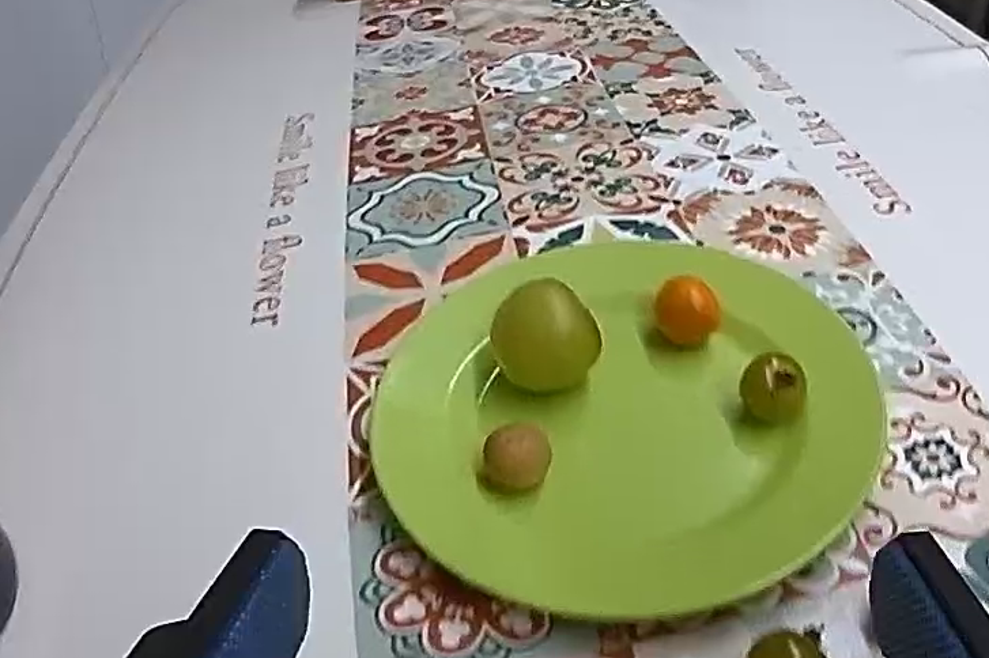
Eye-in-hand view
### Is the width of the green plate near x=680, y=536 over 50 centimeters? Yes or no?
No

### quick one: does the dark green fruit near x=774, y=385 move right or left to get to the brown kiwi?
Left

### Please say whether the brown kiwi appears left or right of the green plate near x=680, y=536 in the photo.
Left

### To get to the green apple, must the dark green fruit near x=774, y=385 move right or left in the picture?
Left

